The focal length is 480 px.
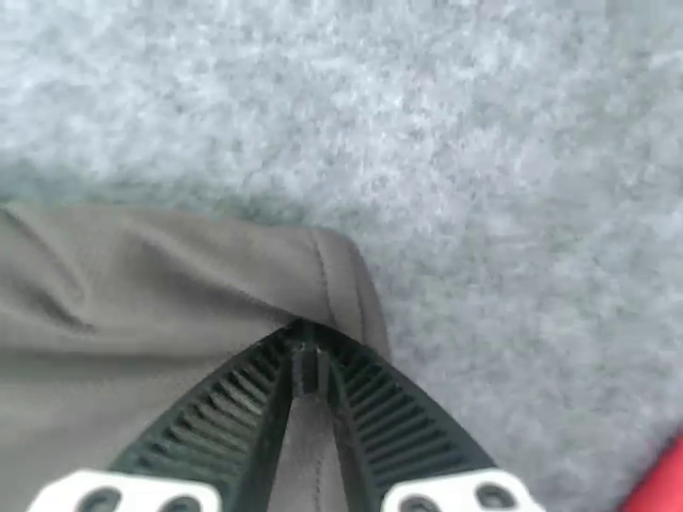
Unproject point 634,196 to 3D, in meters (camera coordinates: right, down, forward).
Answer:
(0.072, -0.015, 0.124)

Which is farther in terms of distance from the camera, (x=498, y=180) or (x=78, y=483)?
(x=498, y=180)

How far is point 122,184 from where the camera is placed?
11.3 centimetres

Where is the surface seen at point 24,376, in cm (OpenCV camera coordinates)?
(-8.0, 2.9, 11.8)

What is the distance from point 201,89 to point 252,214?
3.0cm

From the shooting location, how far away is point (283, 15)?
10.7 cm

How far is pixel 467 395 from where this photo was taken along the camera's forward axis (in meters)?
0.14

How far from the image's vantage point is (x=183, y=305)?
0.385ft

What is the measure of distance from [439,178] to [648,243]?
59mm

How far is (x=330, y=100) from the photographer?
11.2 cm

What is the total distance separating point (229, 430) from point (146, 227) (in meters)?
0.05

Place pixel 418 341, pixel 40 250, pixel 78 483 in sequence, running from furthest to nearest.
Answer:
pixel 418 341
pixel 40 250
pixel 78 483

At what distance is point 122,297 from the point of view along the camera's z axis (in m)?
0.11

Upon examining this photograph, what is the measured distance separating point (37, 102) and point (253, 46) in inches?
1.96

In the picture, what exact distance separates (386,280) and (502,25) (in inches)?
2.59

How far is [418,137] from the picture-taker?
0.380ft

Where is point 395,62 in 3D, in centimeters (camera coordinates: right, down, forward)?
(1.0, -4.5, 11.1)

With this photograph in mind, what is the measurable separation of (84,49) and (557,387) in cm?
14.6

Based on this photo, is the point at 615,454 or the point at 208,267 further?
the point at 615,454

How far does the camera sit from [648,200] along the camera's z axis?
0.12 meters

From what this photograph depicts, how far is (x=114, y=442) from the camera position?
0.408 ft

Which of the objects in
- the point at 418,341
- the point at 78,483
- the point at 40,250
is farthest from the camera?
the point at 418,341
